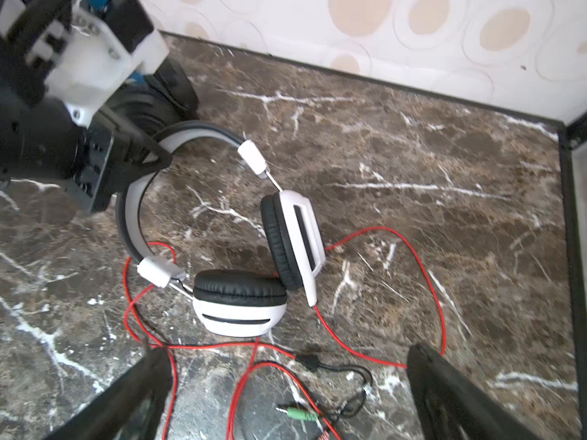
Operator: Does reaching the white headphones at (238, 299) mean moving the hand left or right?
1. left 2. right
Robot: 1.
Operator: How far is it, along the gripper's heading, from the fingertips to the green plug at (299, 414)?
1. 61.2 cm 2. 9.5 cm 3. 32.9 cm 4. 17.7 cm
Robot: 2.
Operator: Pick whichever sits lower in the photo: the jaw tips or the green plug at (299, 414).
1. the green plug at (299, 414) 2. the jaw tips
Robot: 1.
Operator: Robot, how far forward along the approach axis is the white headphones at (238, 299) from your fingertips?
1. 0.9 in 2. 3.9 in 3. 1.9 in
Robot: 2.
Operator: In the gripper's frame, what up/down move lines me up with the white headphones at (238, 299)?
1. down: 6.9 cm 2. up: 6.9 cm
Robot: 1.
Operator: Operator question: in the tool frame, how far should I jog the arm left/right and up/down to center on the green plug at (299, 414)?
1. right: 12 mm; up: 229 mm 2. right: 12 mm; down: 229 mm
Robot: 2.
